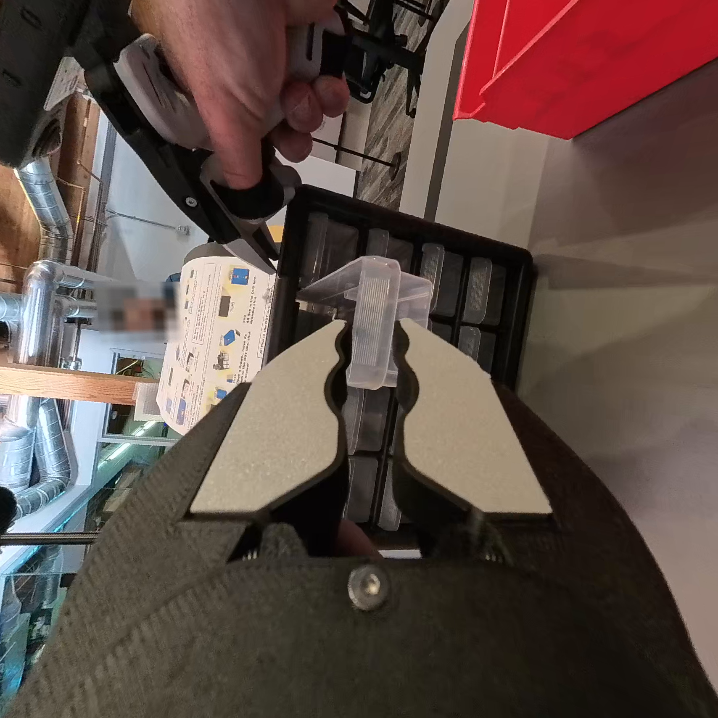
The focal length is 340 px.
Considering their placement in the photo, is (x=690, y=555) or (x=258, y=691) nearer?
(x=258, y=691)

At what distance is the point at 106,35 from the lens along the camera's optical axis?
0.511ft

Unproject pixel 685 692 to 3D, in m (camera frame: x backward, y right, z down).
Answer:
(-0.042, 0.041, 0.042)

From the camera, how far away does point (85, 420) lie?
3.663 meters

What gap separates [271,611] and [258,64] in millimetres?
191

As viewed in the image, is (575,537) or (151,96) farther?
(151,96)

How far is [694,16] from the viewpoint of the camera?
15.3cm

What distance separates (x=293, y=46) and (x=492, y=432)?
20.5 cm

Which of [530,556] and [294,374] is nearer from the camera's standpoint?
[530,556]

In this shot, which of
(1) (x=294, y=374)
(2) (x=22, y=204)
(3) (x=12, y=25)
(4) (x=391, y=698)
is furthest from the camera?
(2) (x=22, y=204)

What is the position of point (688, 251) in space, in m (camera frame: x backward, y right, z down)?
(-0.180, 0.186, -0.061)

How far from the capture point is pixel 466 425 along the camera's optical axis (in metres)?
0.080

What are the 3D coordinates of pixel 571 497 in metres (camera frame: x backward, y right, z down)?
(-0.064, 0.041, 0.027)

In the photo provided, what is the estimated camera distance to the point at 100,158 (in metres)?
3.805

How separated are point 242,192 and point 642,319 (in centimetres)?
25.4

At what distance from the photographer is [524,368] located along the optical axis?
288 millimetres

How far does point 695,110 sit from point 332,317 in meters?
0.254

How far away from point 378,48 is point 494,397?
9.019ft

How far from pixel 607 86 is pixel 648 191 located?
0.235 ft

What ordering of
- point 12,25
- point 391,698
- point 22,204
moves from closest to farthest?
1. point 391,698
2. point 12,25
3. point 22,204

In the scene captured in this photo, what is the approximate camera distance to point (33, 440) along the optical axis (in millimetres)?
3001

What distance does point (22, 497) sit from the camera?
2.813 metres

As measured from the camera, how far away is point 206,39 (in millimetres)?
136
